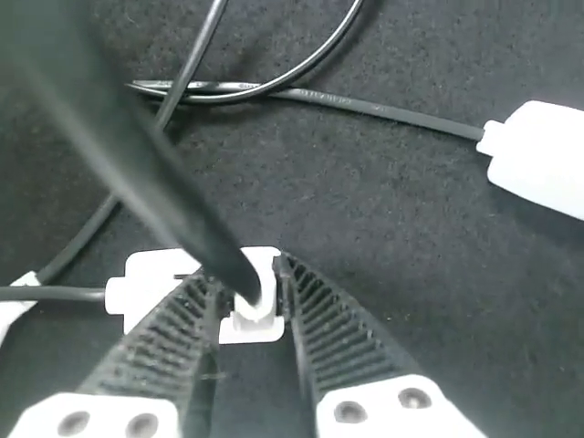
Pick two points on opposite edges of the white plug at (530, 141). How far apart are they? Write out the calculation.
Real span ≈ 3.4 cm
Edge pixels: (530, 101), (530, 200)
Apparent span = 200 - 101 = 99 px
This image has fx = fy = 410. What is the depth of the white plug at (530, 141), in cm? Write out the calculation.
Depth = focal length × real span / apparent span = 410 × 3.4 / 99 = 14.1 cm
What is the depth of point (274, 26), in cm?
15.9
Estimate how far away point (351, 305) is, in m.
0.104
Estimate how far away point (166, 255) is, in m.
0.138
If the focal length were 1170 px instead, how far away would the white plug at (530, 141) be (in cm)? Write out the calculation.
Depth = focal length × real span / apparent span = 1170 × 3.4 / 99 = 40.2 cm
